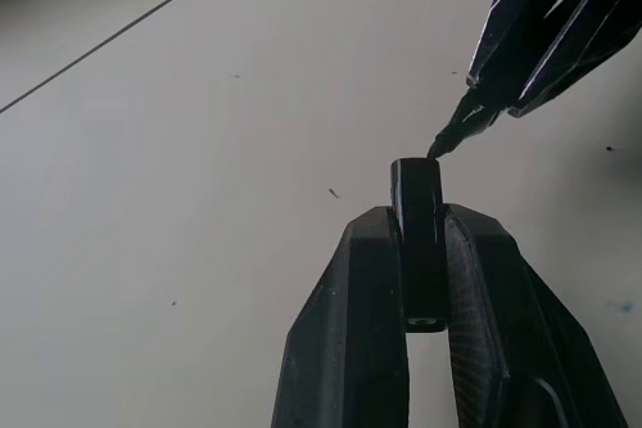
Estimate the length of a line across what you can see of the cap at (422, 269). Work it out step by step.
Real span ≈ 3.3 cm
Endpoints: (413, 158), (427, 331)
Span in pixels = √((427 − 413)² + (331 − 158)²) = 174 px
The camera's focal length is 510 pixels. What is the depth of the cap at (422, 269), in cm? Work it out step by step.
Depth = focal length × real span / span in pixels = 510 × 3.3 / 174 = 9.7 cm
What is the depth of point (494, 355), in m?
0.061
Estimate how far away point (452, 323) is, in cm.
8.5
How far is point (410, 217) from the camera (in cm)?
9.4
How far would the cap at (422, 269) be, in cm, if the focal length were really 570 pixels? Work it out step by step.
Depth = focal length × real span / span in pixels = 570 × 3.3 / 174 = 10.8 cm
